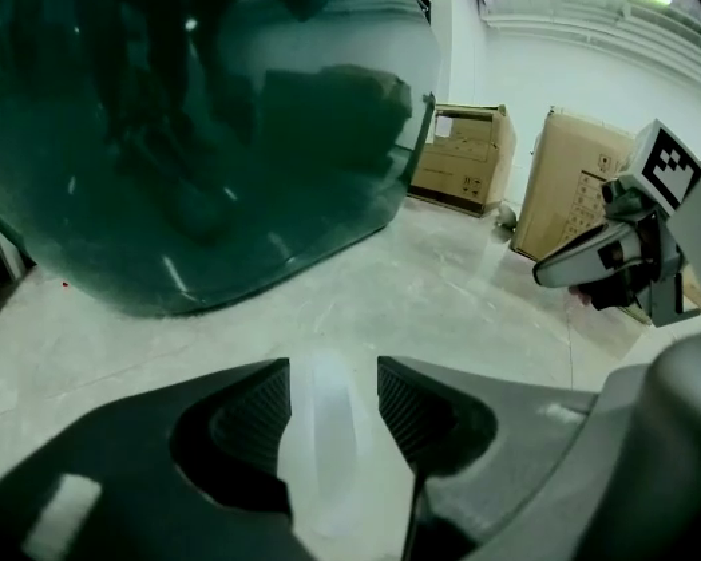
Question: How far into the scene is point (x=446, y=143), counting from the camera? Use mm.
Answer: I'd say 831 mm.

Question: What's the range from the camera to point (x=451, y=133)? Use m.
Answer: Estimated at 0.79 m.

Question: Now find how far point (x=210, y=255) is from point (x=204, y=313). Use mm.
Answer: ~105 mm

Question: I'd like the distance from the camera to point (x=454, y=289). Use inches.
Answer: It's about 14 in away.

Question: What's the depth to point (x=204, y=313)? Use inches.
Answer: I'd estimate 9 in.

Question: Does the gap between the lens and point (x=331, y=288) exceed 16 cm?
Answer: yes

